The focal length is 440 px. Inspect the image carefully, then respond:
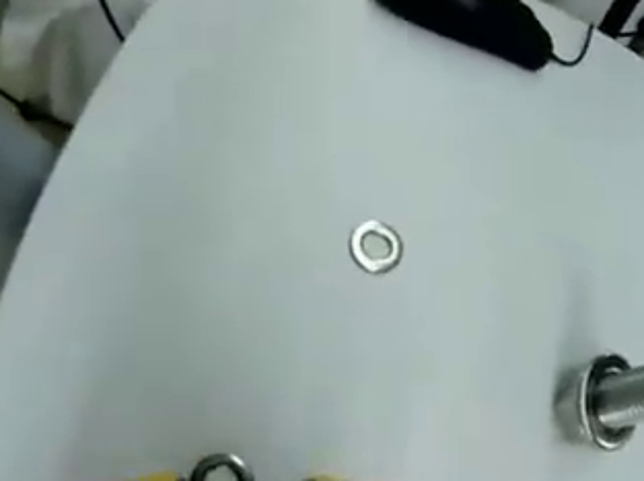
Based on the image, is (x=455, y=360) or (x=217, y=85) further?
(x=217, y=85)

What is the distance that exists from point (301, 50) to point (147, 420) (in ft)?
0.573

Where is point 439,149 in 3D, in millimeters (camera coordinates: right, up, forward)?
(52, 40, 184)

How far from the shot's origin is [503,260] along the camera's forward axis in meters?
0.165

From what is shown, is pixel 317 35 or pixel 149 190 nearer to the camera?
pixel 149 190

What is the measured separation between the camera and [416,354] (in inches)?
5.62

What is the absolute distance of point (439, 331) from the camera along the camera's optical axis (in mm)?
147

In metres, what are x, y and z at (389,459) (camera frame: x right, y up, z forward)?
(0.024, -0.068, 0.126)

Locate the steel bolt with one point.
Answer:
(640, 389)

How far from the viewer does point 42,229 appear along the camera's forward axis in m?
0.140

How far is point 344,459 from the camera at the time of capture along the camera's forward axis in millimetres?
124

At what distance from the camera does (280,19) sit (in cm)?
20.9

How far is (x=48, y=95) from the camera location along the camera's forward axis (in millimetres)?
662

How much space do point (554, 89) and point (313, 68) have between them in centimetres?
14.7

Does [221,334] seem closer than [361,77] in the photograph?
Yes

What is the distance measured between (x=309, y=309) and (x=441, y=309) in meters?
0.048

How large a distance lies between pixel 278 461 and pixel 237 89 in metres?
0.149

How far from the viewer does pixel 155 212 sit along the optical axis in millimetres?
150
